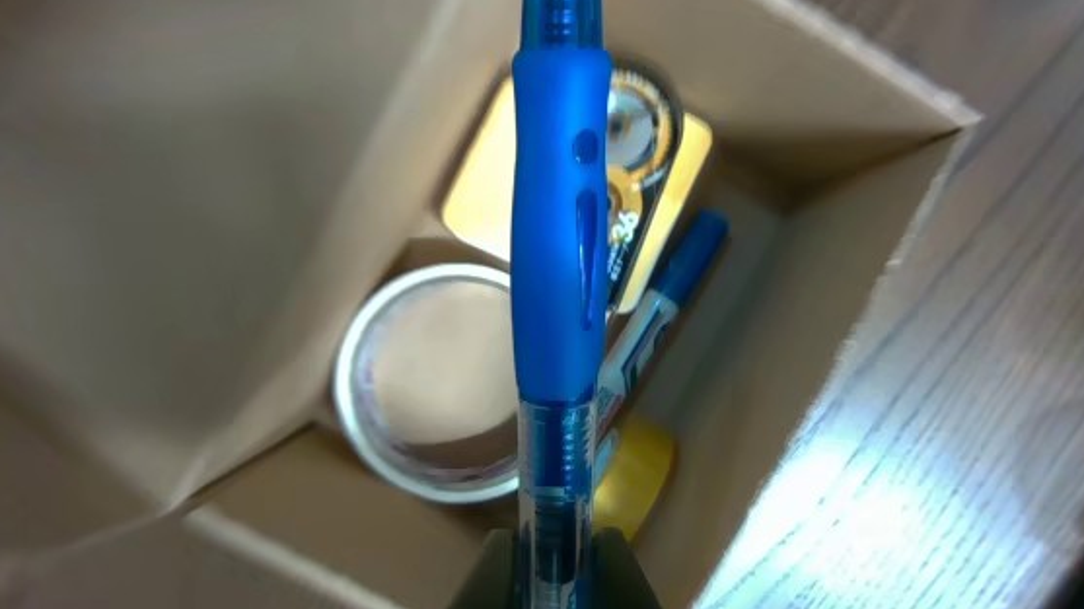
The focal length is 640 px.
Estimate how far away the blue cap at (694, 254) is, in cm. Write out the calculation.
Real span ≈ 3.9 cm
Endpoints: (668, 297), (719, 214)
Span in pixels = sqrt((719 - 668)^2 + (297 - 214)^2) = 97 px
Distance from the camera = focal length * real span / span in pixels = 640 * 3.9 / 97 = 25.7 cm
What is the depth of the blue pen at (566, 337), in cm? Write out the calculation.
Real span ≈ 1.1 cm
Endpoints: (514, 337), (604, 337)
Span in pixels = 604 - 514 = 90 px
Distance from the camera = focal length * real span / span in pixels = 640 * 1.1 / 90 = 7.8 cm
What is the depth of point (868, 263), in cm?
18.0
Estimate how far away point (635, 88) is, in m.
0.222
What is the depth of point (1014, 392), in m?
0.277
